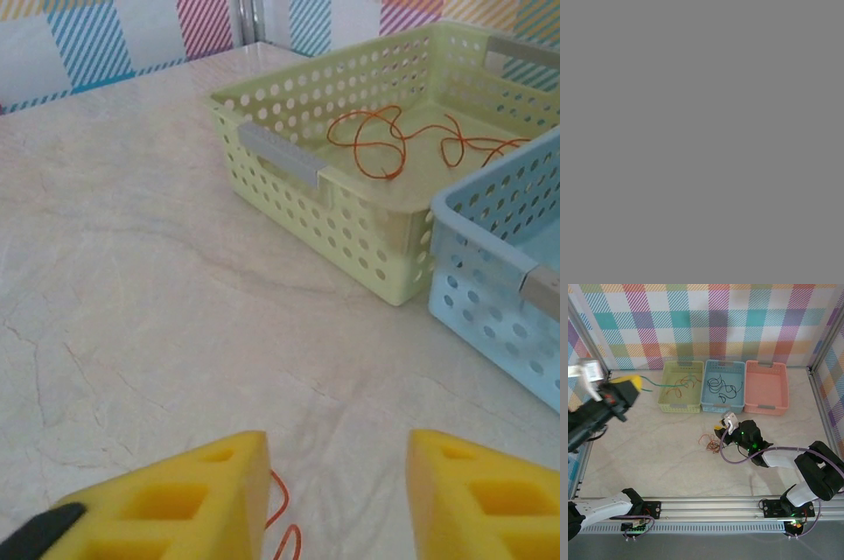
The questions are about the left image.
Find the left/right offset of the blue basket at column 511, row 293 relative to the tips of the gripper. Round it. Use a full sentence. Centering the tool tip on the blue basket at column 511, row 293 calls for a sideways translation of 8 centimeters right.
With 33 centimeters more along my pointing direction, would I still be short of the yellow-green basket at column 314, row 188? Nope.
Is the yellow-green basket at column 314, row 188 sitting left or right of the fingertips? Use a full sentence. The yellow-green basket at column 314, row 188 lies to the gripper's left.
